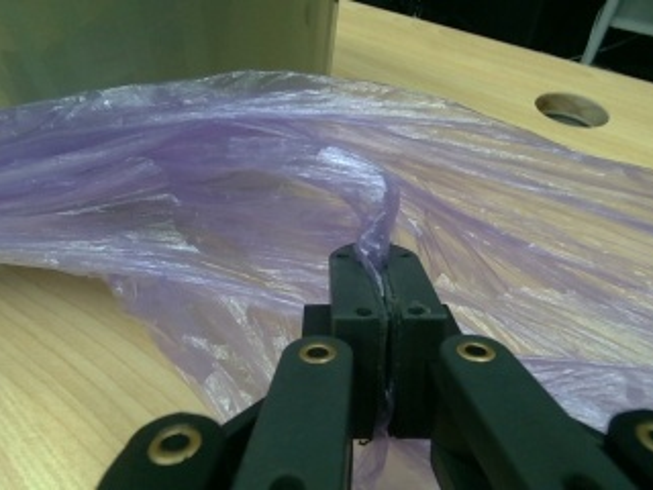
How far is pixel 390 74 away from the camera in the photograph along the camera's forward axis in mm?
342

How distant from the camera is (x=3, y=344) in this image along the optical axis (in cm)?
17.1

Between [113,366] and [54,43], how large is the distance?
0.119 metres

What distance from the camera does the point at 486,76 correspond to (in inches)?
13.49

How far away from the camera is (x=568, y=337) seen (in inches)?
6.52

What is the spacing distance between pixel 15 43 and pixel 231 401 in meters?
0.146

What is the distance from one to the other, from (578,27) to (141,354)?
1.967 meters

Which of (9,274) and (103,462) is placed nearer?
(103,462)

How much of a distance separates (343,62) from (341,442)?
34.6cm

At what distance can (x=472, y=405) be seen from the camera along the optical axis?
58mm

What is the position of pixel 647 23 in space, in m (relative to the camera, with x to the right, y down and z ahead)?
(1.086, -0.749, 1.475)

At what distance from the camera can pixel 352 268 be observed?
3.79 inches

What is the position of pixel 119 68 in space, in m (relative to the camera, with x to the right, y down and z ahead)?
(-0.079, -0.068, 0.170)

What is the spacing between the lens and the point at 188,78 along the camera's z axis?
179 mm

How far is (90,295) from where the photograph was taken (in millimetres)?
187

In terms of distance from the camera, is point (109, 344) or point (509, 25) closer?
point (109, 344)

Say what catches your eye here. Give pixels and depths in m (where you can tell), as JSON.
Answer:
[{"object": "desk", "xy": [11, 348], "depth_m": 0.170}, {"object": "purple plastic bag", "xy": [209, 172]}, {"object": "green bucket", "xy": [125, 41], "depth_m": 0.163}]

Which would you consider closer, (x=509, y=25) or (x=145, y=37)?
(x=145, y=37)
